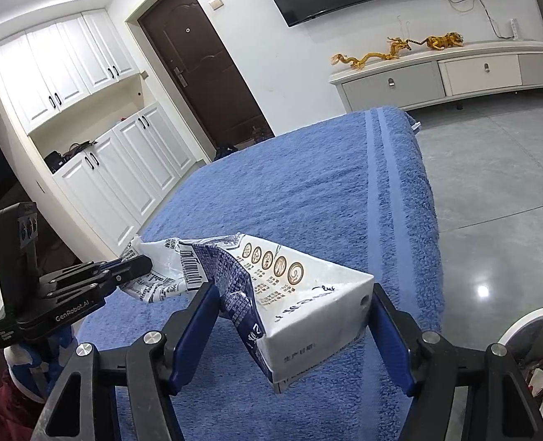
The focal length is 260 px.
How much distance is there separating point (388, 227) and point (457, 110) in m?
1.613

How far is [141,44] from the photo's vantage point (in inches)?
75.88

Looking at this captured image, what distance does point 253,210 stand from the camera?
0.369 m

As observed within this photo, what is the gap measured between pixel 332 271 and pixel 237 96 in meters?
2.569

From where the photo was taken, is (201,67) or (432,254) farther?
(201,67)

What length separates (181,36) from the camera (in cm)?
197.6

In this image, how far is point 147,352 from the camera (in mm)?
69

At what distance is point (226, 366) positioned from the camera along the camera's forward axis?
0.624 feet

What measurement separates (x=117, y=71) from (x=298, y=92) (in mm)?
1829

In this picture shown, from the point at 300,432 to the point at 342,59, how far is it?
1.622m

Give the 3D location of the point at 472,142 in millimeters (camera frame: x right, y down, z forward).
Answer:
(981, -392, 912)

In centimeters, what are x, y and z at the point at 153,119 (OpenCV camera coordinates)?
(-121.4, -102.3, 224.3)

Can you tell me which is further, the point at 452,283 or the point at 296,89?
the point at 296,89

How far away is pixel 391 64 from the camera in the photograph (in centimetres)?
107.4

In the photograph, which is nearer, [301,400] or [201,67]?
[301,400]

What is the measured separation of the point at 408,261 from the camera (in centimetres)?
18.0

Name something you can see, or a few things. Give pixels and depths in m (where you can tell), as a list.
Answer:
- grey floor [522, 202]
- crushed blue-and-white drink carton [316, 305]: 0.090 m
- towel-covered table [295, 181]: 0.373 m

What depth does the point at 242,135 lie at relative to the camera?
260.7 centimetres
